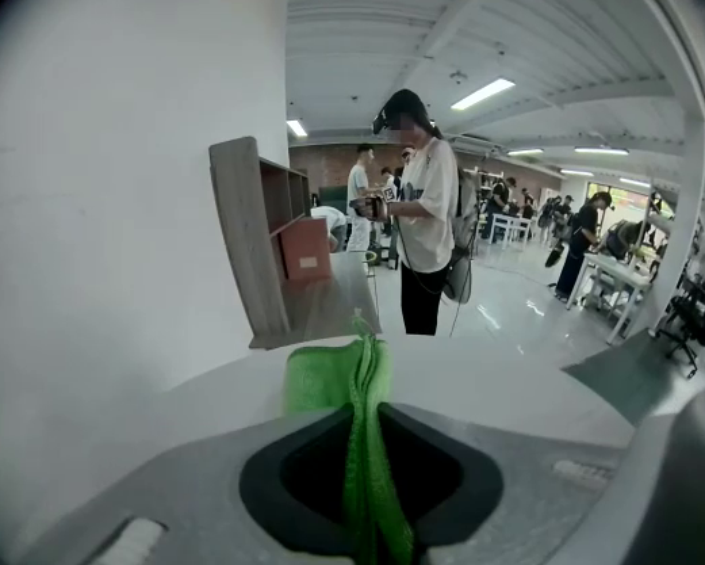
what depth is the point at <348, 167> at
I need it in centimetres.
464.3 centimetres

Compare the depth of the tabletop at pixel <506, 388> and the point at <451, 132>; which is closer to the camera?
The tabletop at pixel <506, 388>

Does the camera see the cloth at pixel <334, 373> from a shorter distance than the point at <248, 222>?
Yep

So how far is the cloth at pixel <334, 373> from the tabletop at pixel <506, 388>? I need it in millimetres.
124 millimetres

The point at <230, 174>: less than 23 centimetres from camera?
Nope

